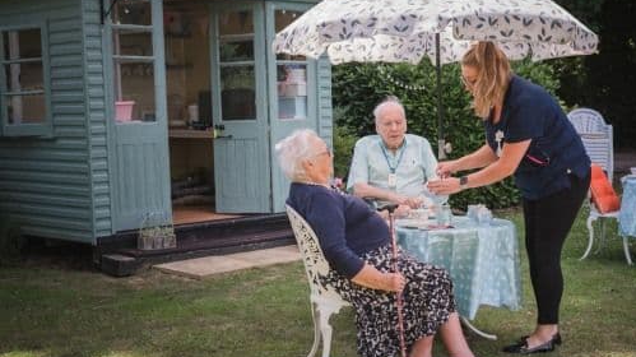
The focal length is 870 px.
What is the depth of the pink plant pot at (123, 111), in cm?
727.1
